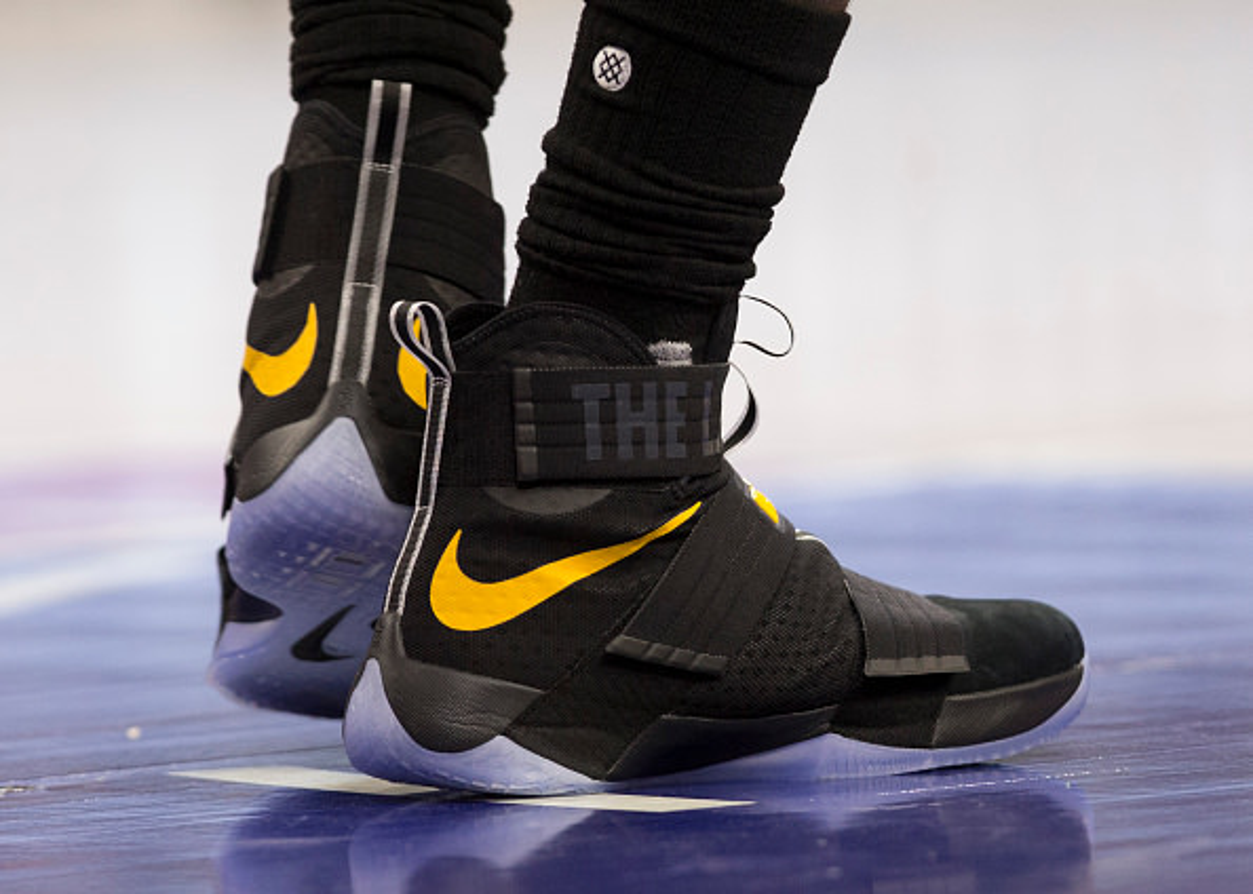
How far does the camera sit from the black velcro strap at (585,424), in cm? 116.8 cm
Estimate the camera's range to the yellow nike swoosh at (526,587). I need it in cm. 116.8 cm
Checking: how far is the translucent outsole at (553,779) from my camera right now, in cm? 116.1 cm
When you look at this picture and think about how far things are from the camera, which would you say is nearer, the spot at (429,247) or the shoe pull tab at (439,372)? the shoe pull tab at (439,372)
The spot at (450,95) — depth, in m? 1.445 m
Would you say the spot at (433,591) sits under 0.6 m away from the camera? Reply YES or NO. NO
